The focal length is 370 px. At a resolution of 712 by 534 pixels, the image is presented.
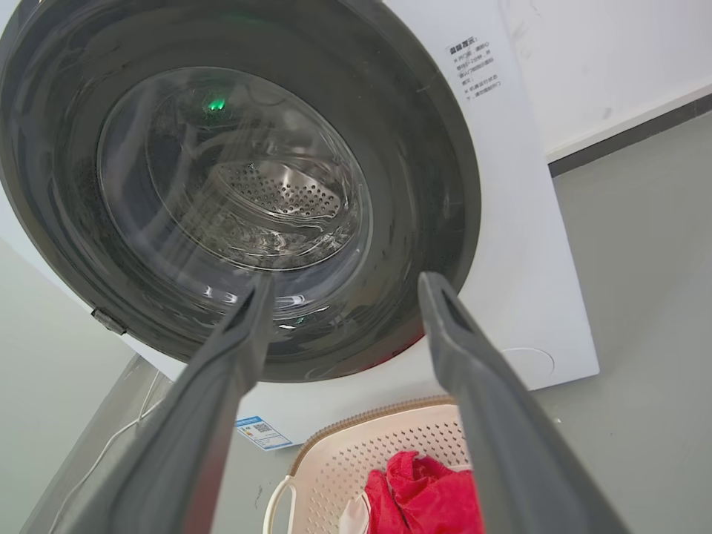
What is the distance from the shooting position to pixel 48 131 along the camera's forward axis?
1.079 feet

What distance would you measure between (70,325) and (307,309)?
1.147 m

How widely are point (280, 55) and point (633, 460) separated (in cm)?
61.1

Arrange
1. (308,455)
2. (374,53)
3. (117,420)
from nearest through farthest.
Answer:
(374,53), (308,455), (117,420)

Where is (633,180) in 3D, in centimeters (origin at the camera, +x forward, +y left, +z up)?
(82.4, -62.3, 19.5)

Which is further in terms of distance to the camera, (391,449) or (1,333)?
(1,333)

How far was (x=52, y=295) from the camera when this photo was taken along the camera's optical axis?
1125 mm

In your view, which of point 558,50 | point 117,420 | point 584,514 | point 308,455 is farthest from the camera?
point 117,420

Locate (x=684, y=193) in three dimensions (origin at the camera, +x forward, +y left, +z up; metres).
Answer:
(0.725, -0.656, 0.147)

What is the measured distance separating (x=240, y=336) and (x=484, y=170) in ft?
1.079

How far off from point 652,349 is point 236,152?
652 mm

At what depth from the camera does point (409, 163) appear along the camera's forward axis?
0.315 meters

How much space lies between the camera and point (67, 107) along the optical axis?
1.042 ft

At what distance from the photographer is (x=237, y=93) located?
339mm

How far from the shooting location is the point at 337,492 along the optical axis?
0.568 meters

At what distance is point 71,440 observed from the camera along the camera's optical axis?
110.3cm

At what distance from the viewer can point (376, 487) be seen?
555 millimetres

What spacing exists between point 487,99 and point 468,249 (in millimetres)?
134

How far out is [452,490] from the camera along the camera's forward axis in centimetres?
48.1

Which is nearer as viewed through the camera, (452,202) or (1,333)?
(452,202)

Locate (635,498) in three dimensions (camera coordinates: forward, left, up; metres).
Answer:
(0.434, -0.336, -0.278)

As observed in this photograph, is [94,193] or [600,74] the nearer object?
[94,193]

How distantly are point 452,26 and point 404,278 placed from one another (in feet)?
0.767
